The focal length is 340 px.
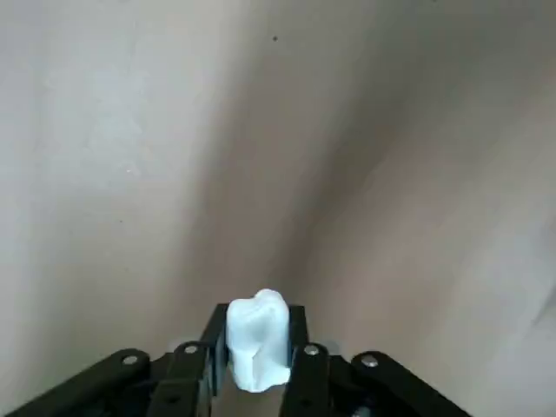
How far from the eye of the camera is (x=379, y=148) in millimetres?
335

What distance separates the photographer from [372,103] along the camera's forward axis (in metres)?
0.318

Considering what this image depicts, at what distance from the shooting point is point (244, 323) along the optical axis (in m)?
0.134

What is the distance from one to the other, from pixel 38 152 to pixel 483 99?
425 mm

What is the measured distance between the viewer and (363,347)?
1.428 ft

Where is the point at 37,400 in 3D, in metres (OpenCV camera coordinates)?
(-0.062, 0.048, 0.086)

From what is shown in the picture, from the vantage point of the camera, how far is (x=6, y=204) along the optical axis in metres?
0.326

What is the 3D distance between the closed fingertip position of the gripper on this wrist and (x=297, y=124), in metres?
0.214

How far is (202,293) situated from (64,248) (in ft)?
0.496

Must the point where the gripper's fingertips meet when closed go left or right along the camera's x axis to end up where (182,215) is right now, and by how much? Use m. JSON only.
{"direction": "left", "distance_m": 0.092}

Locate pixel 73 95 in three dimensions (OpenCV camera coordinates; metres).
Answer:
(-0.182, -0.104, 0.294)

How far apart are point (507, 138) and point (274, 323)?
33.6cm

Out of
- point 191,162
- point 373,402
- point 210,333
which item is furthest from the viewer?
point 191,162

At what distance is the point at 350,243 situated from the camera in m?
0.374

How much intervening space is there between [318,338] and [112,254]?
26.1 cm

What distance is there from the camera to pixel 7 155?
0.308 metres

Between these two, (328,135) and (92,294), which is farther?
(92,294)

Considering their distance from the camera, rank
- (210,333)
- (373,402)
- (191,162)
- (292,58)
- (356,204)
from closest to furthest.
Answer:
(373,402)
(210,333)
(292,58)
(191,162)
(356,204)

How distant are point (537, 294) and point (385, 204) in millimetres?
251

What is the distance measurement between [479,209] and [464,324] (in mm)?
162

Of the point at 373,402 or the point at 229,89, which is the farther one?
the point at 229,89

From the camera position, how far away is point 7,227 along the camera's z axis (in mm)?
334

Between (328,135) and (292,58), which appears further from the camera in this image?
(328,135)

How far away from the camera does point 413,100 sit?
319 mm

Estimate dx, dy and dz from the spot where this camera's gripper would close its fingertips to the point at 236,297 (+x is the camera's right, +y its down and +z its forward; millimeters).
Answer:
(-41, 47, 233)

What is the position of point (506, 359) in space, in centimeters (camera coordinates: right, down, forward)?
(31.6, 20.3, 46.5)

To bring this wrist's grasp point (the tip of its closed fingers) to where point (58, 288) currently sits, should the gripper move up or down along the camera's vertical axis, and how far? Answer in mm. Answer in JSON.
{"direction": "down", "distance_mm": 32}
